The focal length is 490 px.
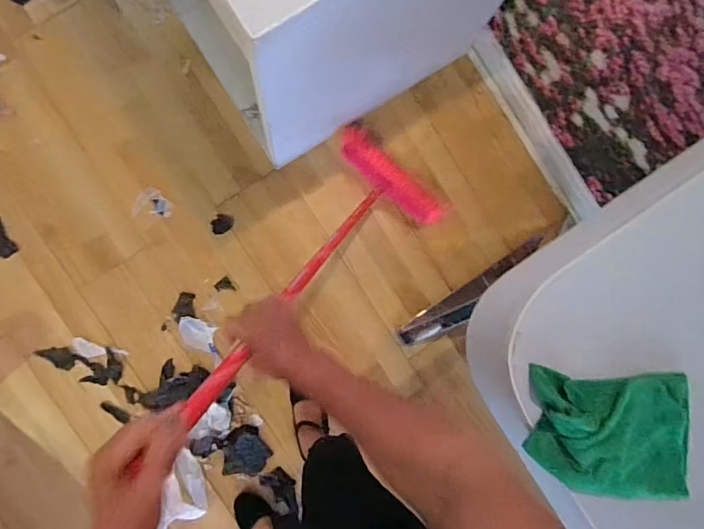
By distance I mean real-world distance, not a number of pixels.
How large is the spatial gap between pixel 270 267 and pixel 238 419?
0.409 metres

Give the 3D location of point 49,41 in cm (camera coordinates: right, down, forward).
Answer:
(-78.0, -57.3, 124.6)

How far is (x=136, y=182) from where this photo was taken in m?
1.234

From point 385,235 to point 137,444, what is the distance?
0.952 metres

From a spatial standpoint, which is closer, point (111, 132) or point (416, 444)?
point (416, 444)

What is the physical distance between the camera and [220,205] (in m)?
1.240

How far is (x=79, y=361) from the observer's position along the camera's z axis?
1206mm

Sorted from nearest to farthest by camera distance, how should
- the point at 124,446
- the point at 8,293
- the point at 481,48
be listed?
the point at 124,446 < the point at 8,293 < the point at 481,48

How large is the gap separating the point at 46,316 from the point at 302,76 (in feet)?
2.876

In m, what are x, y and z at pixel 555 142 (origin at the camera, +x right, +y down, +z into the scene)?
(0.528, -0.314, 1.286)

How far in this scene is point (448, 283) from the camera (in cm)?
131.6

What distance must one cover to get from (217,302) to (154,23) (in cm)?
73.6

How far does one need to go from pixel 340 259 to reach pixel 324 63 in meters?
0.488

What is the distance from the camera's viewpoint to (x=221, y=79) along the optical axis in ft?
4.229

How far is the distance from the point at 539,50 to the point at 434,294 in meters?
0.641

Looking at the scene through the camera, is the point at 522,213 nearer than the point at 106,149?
No

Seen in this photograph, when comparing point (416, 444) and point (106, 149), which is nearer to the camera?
point (416, 444)

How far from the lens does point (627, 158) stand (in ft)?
3.730

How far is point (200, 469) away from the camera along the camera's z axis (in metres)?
1.241

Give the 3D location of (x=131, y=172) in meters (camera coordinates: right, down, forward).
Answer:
(-0.564, -0.233, 1.232)

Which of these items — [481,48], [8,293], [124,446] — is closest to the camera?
[124,446]

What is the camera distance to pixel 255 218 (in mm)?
1252

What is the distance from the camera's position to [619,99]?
3.449 ft
